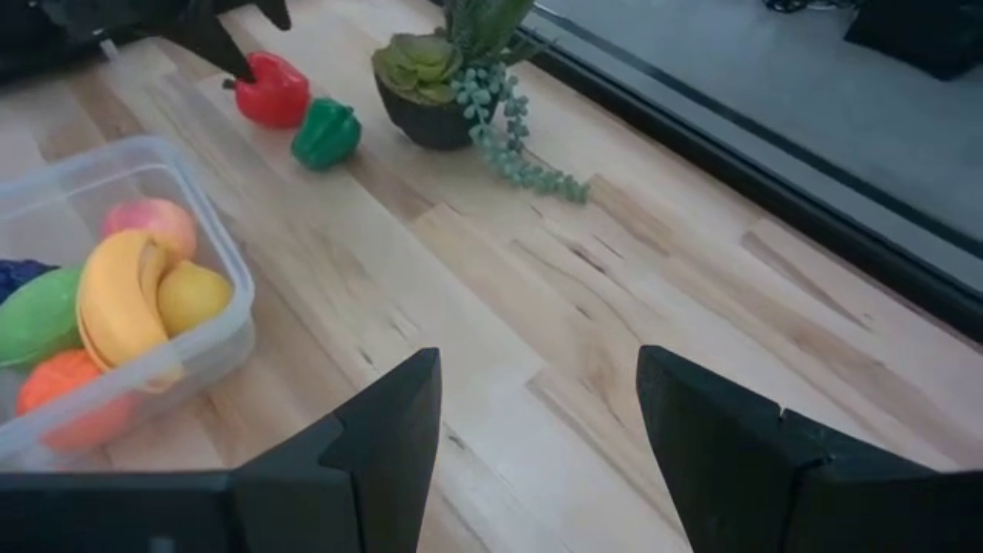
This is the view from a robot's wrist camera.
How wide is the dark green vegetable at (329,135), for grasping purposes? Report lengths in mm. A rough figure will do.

41 millimeters.

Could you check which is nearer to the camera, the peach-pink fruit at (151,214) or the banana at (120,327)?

The banana.

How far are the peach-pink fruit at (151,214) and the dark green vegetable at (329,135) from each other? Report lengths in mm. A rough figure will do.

131 millimeters.

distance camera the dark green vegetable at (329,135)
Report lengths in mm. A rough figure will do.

375 millimeters.

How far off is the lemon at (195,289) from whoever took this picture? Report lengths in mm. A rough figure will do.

282 millimeters.

